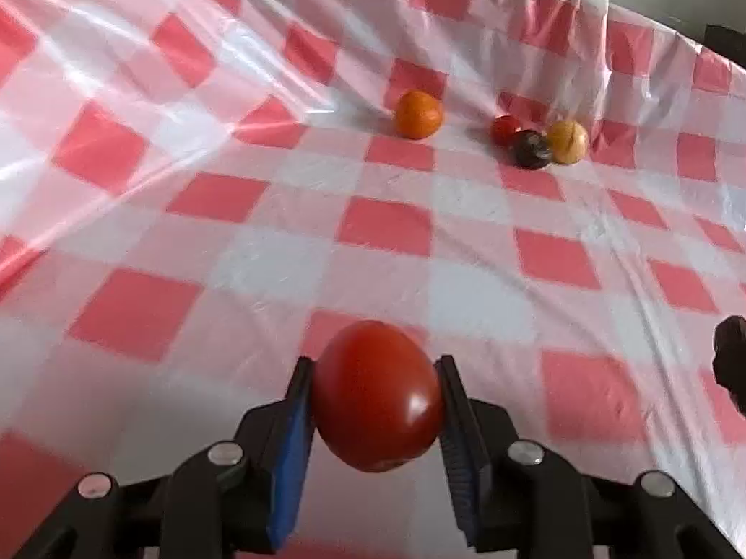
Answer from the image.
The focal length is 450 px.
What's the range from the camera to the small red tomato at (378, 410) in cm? Around 10 cm.
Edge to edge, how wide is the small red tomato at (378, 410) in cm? Around 3 cm.
